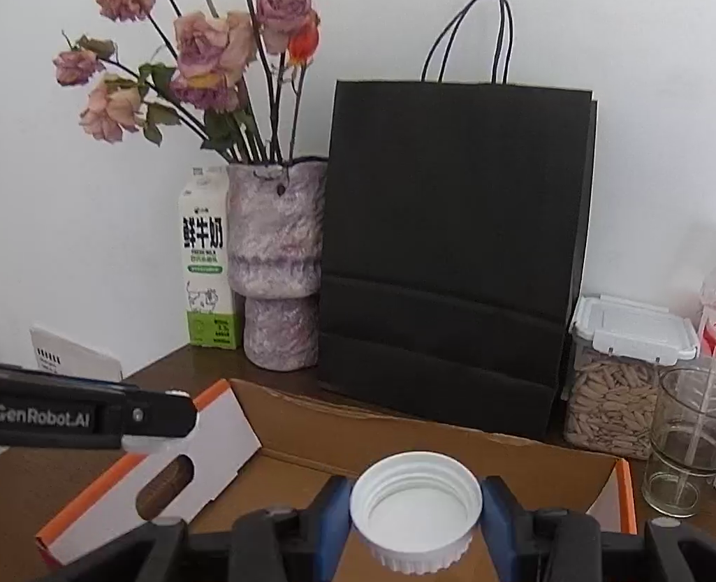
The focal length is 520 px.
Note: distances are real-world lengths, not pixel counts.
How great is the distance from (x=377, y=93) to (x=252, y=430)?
338mm

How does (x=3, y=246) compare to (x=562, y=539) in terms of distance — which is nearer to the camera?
(x=562, y=539)

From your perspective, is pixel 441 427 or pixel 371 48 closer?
pixel 441 427

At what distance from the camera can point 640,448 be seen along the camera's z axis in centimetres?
42.7

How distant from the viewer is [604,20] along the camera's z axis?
44.2 cm

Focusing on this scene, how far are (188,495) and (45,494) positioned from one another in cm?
16.1

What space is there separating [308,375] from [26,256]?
0.944 metres

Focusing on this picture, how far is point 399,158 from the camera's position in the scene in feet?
1.585

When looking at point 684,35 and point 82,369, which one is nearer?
point 684,35

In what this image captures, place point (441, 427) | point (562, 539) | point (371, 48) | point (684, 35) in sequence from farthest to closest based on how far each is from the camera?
point (371, 48)
point (684, 35)
point (441, 427)
point (562, 539)

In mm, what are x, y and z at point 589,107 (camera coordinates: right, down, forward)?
(179, -154, 371)

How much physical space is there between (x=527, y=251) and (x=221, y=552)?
15.69 inches

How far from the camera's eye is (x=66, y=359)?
1123mm

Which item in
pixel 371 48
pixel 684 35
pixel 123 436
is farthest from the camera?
pixel 371 48

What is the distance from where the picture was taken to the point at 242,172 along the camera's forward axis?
549 mm

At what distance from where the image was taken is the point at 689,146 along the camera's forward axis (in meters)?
0.433

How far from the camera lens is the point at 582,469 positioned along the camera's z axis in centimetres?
33.9

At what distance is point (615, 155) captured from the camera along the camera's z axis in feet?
1.560

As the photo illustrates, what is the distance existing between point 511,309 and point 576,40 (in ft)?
0.968

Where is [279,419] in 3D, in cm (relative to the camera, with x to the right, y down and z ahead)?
(-6.9, 10.9, 43.5)

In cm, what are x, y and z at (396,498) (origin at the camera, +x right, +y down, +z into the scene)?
(1.0, 6.0, 14.1)

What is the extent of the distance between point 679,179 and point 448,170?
23.9cm

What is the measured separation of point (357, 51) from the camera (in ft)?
1.917
